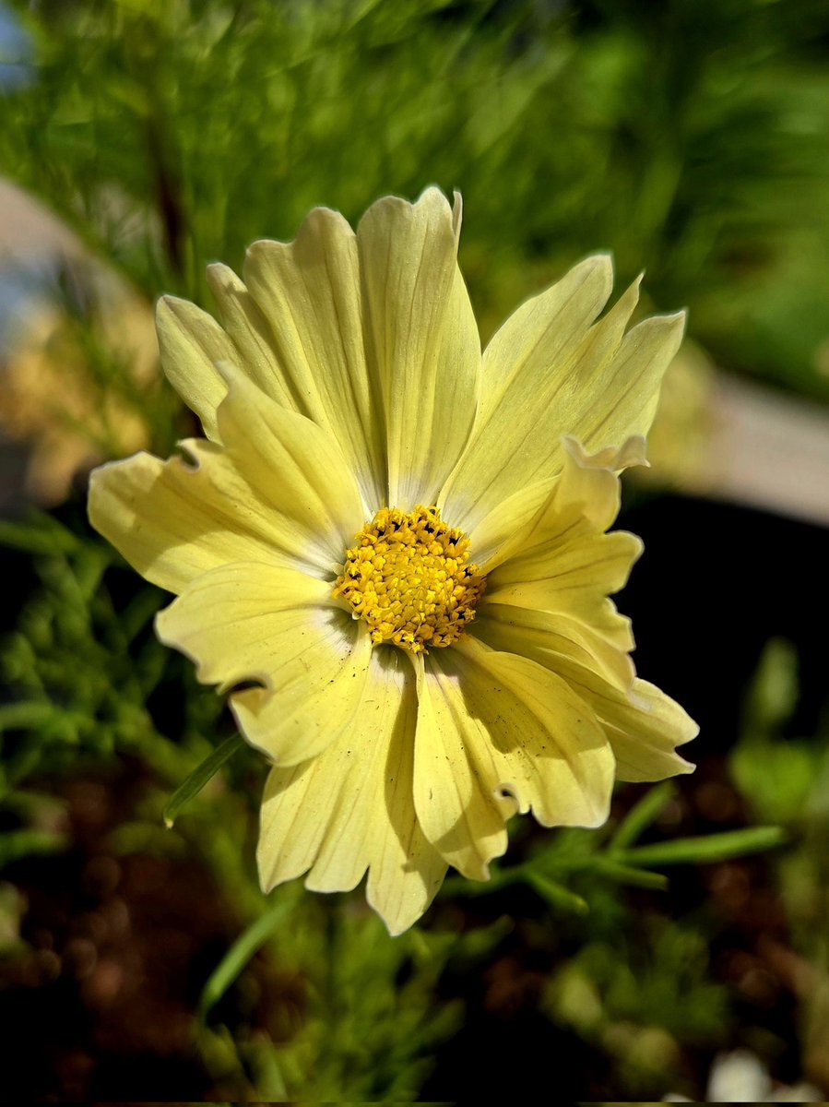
A grasp on the flower disc floret requires a jaw opening of about 1.4 centimetres.
In the real scene, the flower disc floret at <410, 579> and the green leaf at <705, 847> are separated by 4.8 centimetres, point to point.
The estimate for the length of the pale yellow petal at <420, 339> is 2.9 centimetres.
